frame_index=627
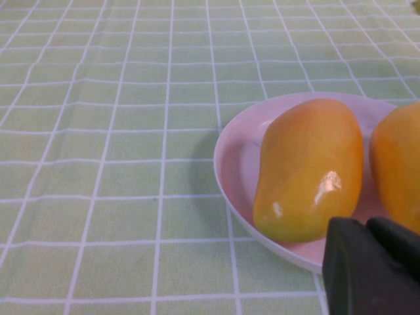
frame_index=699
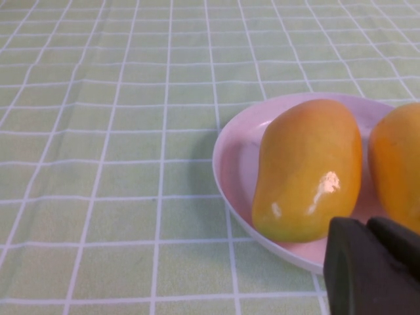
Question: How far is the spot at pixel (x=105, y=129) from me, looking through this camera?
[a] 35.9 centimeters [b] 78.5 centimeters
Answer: a

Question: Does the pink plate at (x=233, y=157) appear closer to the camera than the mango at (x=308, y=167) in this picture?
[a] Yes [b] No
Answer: b

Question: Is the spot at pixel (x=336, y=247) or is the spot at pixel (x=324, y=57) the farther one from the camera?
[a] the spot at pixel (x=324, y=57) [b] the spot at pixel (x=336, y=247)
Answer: a

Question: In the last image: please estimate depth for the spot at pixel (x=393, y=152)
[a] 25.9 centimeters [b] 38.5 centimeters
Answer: a

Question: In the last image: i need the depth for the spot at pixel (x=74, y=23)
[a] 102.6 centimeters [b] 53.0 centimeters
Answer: b

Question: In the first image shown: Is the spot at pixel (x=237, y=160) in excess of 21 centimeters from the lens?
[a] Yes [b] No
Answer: a

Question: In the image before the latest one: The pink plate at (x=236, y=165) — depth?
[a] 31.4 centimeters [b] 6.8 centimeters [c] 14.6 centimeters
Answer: a

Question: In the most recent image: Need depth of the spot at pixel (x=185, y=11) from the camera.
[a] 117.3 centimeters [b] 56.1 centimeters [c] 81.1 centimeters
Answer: b

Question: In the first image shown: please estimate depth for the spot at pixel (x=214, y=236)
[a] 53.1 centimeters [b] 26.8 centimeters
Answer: b

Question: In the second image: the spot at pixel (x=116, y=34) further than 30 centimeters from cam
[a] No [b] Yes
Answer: b

